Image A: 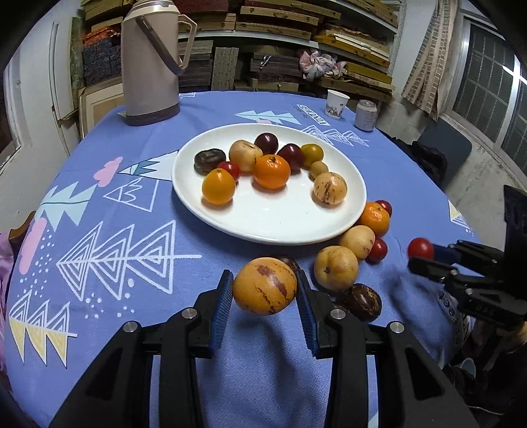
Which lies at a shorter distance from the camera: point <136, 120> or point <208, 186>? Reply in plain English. Point <208, 186>, by the look of it.
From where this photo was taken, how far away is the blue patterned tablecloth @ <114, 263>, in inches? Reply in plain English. Its depth is about 6.6 inches.
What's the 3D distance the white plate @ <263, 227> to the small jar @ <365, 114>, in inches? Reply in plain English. Around 20.4 inches.
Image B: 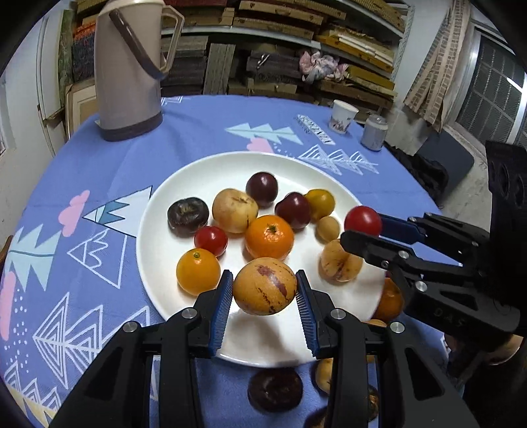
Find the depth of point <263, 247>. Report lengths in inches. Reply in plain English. Roughly 6.9 inches from the viewpoint.
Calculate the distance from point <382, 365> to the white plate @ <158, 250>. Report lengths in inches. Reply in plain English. The distance is about 7.4 inches.
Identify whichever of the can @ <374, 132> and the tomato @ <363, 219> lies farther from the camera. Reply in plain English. That would be the can.
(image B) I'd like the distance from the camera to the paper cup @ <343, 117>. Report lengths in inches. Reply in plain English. The paper cup @ <343, 117> sits about 18.1 inches away.
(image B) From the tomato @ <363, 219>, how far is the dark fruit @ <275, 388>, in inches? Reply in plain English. About 5.5 inches apart.
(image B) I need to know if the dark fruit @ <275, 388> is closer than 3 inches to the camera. No
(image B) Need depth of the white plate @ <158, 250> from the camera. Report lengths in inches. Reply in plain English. Close to 6.7 inches.
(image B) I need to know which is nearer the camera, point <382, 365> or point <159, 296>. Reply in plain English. That's point <382, 365>.
